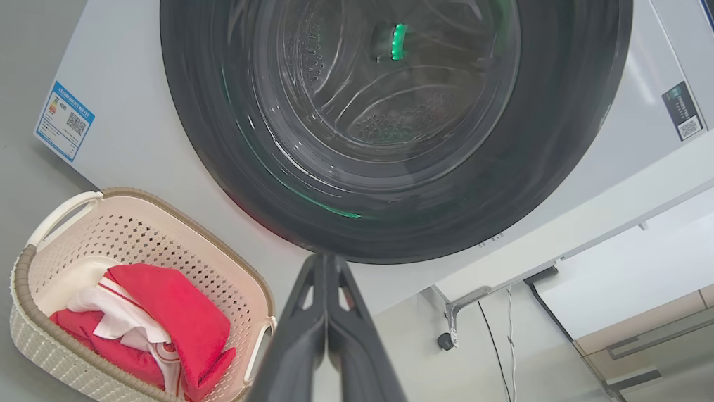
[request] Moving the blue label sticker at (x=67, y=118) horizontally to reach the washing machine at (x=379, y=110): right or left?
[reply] Right
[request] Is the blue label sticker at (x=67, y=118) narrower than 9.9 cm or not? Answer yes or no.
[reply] Yes
